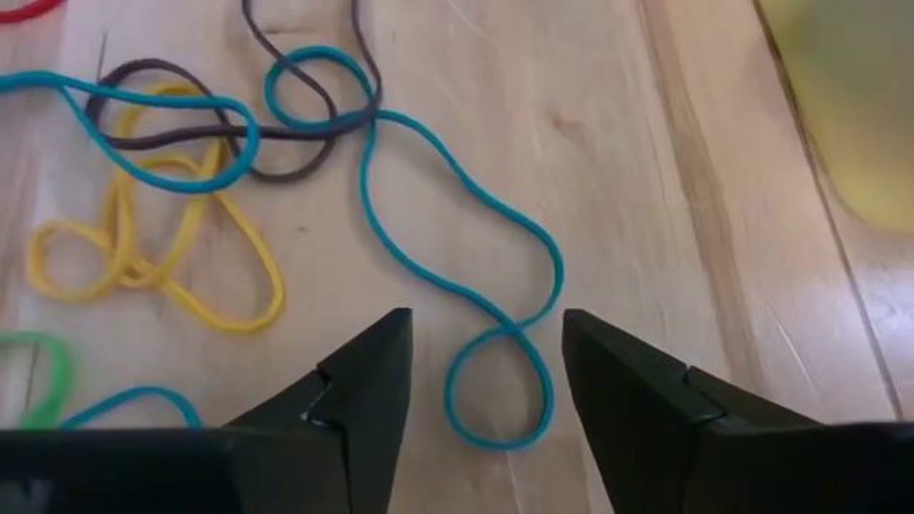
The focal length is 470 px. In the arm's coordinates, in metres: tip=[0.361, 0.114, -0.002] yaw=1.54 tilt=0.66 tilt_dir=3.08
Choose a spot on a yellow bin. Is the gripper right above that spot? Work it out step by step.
Yellow bin: at (843, 37)
Spot straight below the gripper: (495, 339)
Error right in the picture ≈ 0.099 m
Error up in the picture ≈ 0.083 m
Picture right, in the arm's axes = (cos(yaw), sin(yaw)) = (cos(1.54), sin(1.54)) = (0.031, 1.000)
Picture up, in the arm's axes = (-sin(yaw), cos(yaw)) = (-1.000, 0.031)
Move = error right · picture right + error up · picture up = 0.099 · (0.031, 1.000) + 0.083 · (-1.000, 0.031) = (-0.080, 0.102) m
Goal = tip + move = (0.361, 0.114) + (-0.080, 0.102) = (0.281, 0.216) m
Length of the move = √((-0.080)² + 0.102²) = 0.130 m
Lined up (within 0.02 m)? 0.130 ≥ 0.02, so no
